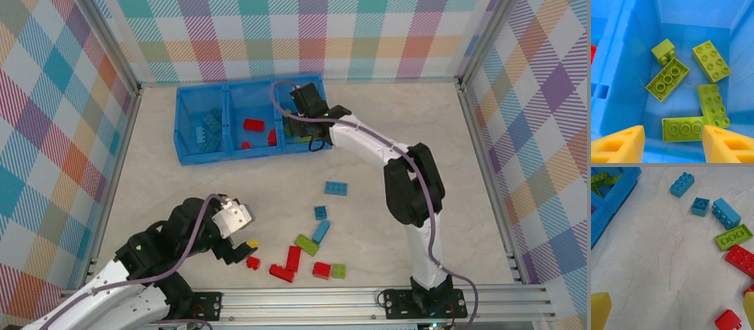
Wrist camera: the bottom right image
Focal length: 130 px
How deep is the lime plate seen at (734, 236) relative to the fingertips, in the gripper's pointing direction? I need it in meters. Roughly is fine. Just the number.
0.18
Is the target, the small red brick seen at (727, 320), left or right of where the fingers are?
right
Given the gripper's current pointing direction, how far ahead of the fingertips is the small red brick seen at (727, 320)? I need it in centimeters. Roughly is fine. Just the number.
6
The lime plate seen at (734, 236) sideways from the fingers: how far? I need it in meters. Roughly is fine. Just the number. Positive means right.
0.11
